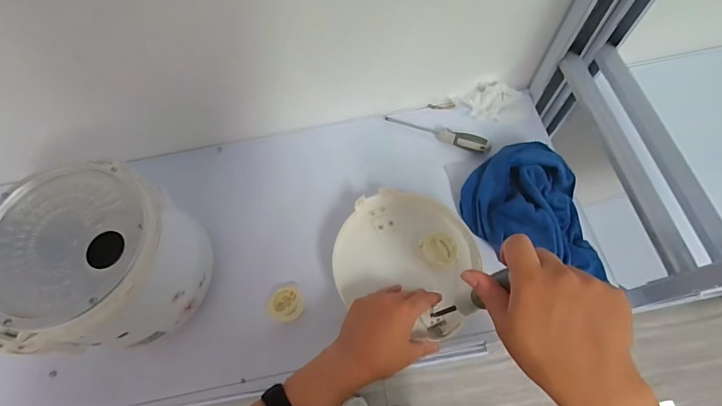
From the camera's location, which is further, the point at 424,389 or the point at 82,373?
the point at 424,389

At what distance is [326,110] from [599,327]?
57.7 cm

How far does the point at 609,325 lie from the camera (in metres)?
0.280

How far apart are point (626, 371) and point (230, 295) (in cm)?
57.5

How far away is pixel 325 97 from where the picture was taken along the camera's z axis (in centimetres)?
72.2

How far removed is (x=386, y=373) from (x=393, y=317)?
5.9cm

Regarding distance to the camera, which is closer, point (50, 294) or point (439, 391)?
point (50, 294)

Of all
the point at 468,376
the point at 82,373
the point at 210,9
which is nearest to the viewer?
the point at 210,9

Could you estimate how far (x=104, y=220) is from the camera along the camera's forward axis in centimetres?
42.9

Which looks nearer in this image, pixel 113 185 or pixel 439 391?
pixel 113 185

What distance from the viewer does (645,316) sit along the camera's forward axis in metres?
1.563

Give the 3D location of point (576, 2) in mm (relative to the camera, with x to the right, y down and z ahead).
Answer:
(307, -286, 545)

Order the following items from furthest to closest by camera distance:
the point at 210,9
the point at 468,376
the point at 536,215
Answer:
1. the point at 468,376
2. the point at 210,9
3. the point at 536,215

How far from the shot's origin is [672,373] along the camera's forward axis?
60.01 inches

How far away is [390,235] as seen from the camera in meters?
0.567

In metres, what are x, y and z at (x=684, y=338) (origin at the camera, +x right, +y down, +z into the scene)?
(1.263, 0.529, 1.496)

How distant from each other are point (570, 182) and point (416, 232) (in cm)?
25.2

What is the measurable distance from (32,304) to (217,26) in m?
0.468

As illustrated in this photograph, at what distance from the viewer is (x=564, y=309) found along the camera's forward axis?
0.929 feet

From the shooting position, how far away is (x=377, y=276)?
0.535m

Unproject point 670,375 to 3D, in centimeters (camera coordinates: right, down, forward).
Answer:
(123.5, 68.7, 152.4)

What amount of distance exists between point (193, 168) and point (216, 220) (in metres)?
0.099

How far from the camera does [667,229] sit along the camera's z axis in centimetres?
49.9
